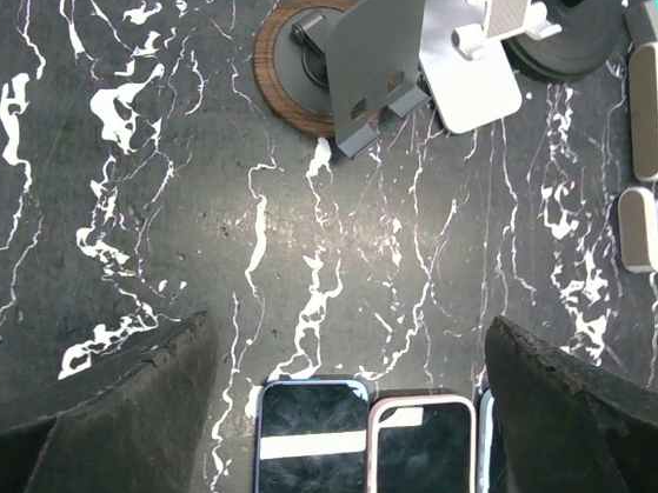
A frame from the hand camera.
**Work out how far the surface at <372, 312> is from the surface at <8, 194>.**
Approx. 226 millimetres.

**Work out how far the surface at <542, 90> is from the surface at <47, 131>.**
Approx. 336 millimetres.

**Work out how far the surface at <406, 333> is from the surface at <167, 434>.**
Approx. 252 millimetres.

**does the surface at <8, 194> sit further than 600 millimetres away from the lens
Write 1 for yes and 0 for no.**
0

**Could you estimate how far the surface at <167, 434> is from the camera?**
Approx. 110 millimetres.

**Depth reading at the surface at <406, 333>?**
Approx. 344 millimetres.

